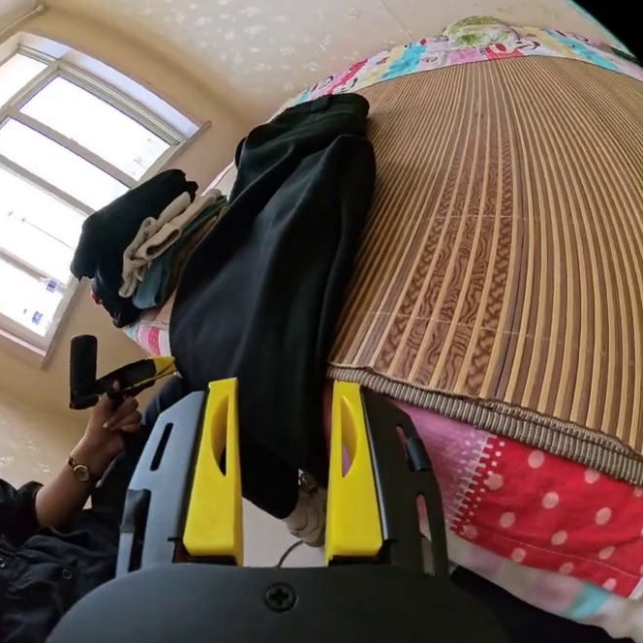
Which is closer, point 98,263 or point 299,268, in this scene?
point 299,268

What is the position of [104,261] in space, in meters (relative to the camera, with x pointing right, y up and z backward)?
(-0.490, 0.169, -0.506)

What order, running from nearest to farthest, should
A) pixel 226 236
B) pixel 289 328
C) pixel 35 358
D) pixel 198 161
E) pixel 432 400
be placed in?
pixel 432 400, pixel 289 328, pixel 226 236, pixel 35 358, pixel 198 161

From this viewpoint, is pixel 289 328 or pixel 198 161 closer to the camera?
pixel 289 328

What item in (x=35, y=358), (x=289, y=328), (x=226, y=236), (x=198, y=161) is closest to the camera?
(x=289, y=328)

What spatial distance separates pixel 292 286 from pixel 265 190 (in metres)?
0.224

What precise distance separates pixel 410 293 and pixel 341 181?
0.459ft

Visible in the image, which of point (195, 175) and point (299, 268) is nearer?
point (299, 268)

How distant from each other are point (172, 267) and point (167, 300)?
0.076 metres

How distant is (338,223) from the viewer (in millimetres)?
226

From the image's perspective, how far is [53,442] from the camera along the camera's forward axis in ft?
2.587

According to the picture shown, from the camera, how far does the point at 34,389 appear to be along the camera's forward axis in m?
0.916

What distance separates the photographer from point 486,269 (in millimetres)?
158

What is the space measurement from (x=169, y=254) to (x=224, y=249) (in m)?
0.266

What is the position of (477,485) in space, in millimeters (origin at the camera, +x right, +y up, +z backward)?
(77, -70, -101)

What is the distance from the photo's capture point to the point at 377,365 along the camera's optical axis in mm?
158

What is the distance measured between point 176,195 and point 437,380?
74.7 centimetres

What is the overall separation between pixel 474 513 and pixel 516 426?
0.149ft

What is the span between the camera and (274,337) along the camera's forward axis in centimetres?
19.8

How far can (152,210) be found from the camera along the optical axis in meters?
0.570

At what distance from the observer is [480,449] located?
0.106 metres

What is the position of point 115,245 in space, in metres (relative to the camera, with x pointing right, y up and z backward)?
(-0.456, 0.203, -0.510)

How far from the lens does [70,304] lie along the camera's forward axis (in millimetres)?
1089
